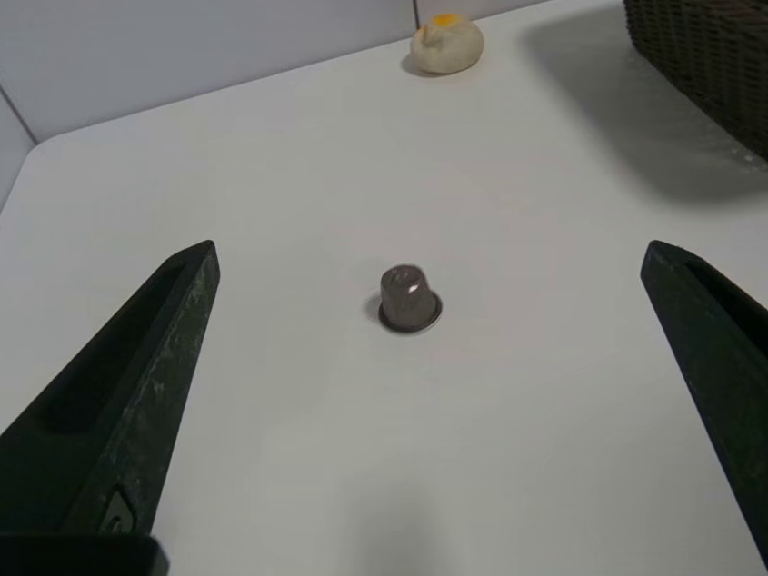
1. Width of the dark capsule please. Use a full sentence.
Width-wise, the dark capsule comes in at 3.3 cm.
